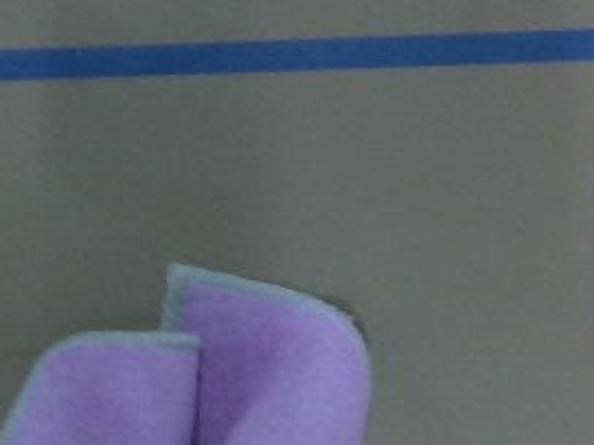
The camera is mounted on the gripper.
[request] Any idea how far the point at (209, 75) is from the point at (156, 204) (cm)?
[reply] Roughly 4 cm.
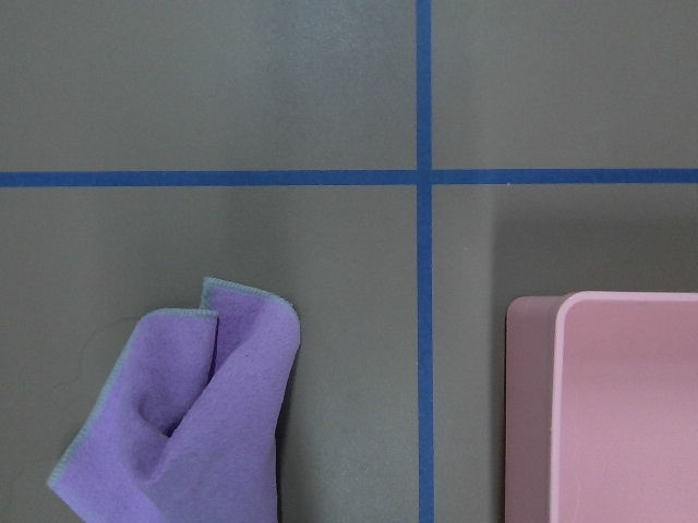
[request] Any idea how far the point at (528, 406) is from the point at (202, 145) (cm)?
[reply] Roughly 26 cm.
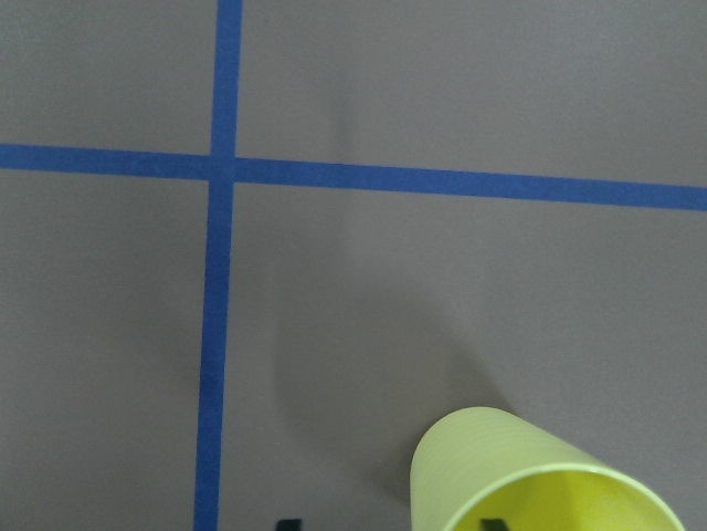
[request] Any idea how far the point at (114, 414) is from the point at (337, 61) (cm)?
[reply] Roughly 17 cm.
